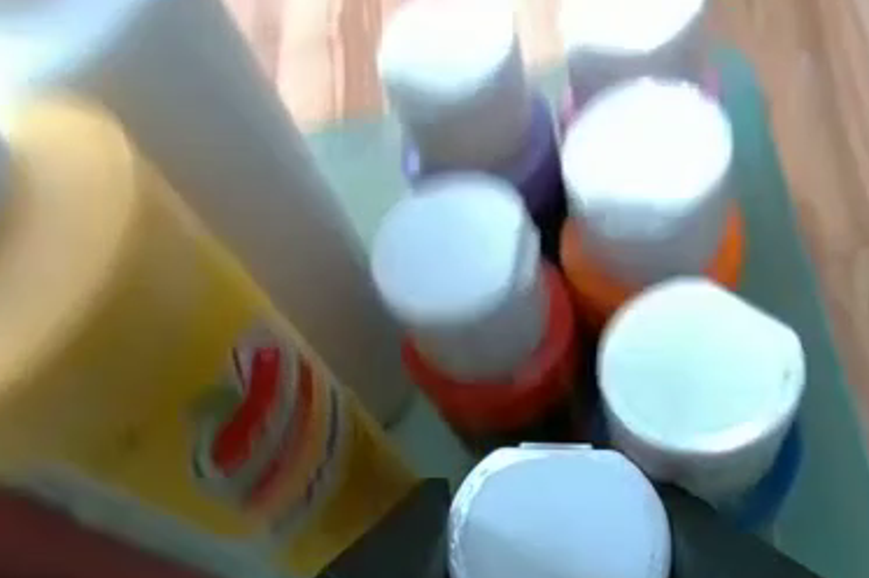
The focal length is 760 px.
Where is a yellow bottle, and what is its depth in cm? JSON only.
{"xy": [43, 343], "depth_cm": 8.4}
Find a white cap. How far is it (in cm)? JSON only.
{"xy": [560, 534], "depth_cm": 9.4}
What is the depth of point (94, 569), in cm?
14.9
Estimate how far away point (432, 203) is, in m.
0.13
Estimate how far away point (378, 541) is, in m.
0.09
